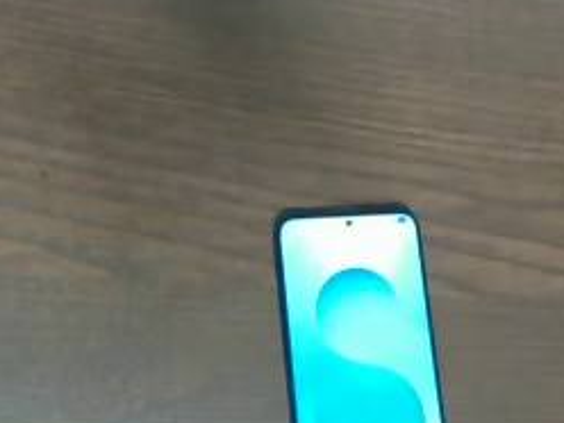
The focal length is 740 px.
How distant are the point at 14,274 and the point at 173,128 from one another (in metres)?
0.103

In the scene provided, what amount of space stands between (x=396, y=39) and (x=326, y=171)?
90mm

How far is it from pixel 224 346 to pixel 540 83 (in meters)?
0.238

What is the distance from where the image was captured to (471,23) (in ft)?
1.401

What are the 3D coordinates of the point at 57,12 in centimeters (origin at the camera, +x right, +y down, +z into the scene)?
(-11.2, -9.9, 36.4)

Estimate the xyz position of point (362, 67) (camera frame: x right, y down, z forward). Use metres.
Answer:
(0.043, -0.078, 0.402)

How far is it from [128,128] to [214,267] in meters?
0.080

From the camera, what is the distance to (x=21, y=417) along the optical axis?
1.046ft

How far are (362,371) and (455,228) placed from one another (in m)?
0.095

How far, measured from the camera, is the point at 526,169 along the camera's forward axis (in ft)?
1.361

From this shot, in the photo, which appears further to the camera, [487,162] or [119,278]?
[487,162]

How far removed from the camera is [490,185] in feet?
1.334

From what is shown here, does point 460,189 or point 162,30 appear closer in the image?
point 162,30

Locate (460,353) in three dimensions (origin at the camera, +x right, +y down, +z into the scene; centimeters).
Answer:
(9.1, 7.2, 38.0)

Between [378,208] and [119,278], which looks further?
[378,208]

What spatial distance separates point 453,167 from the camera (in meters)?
0.403

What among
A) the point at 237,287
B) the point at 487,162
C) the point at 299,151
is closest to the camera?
the point at 237,287

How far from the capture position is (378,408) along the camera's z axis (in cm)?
35.4

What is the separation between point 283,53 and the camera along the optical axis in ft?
1.284

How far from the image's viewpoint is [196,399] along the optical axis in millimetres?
340

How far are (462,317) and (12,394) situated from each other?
22.3 centimetres

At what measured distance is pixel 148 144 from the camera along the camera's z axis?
361 mm

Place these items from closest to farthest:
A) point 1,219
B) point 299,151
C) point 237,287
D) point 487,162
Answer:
1. point 1,219
2. point 237,287
3. point 299,151
4. point 487,162
